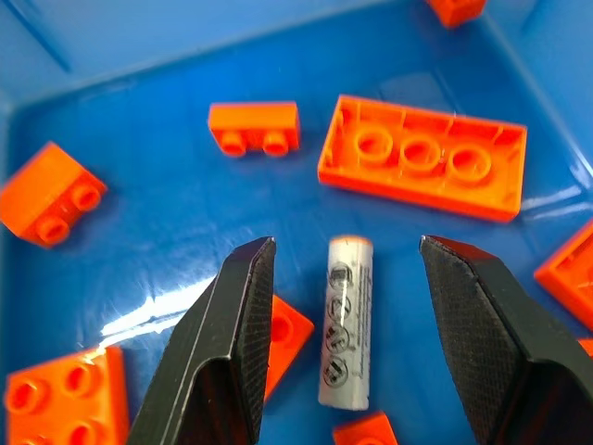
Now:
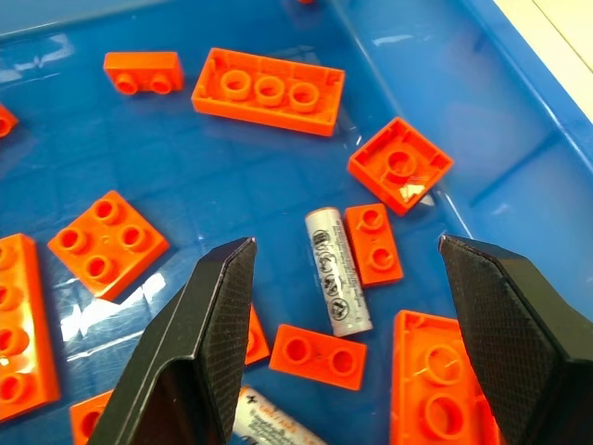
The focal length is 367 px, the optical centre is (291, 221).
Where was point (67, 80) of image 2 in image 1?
[161, 134]
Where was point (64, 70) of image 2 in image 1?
[159, 122]
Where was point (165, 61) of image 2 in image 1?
[281, 116]
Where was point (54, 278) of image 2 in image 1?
hidden
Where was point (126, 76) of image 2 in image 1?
[233, 135]
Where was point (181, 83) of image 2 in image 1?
[298, 140]
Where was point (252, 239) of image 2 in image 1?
on the gripper
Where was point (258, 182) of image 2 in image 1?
[403, 285]
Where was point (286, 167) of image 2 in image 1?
hidden
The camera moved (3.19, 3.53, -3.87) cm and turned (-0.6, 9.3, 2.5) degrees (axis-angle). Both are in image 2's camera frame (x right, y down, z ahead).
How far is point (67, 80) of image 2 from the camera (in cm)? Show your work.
In image 1: (161, 134)
Lens distortion: small
With the camera's turn undone = (161, 134) rotated by (0.6, -9.3, -2.5) degrees = (85, 131)
Shift in y = 131 - 80 = 51 px
Pixels from centre = 131 - 221 = -90 px
Depth = (focal length * move down - pixels from centre * move ahead) / shift = (367 * 3.53 - (-90) * (-3.87)) / 51 = (1295.51 - 348.3) / 51 = 947.21 / 51 = 18.6 cm
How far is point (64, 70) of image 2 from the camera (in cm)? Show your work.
In image 1: (159, 122)
Lens distortion: small
With the camera's turn undone = (159, 122) rotated by (0.6, -9.3, -2.5) degrees = (82, 118)
Shift in y = 118 - 70 = 48 px
Pixels from centre = 118 - 221 = -103 px
Depth = (focal length * move down - pixels from centre * move ahead) / shift = (367 * 3.53 - (-103) * (-3.87)) / 48 = (1295.51 - 398.61) / 48 = 896.9 / 48 = 18.7 cm
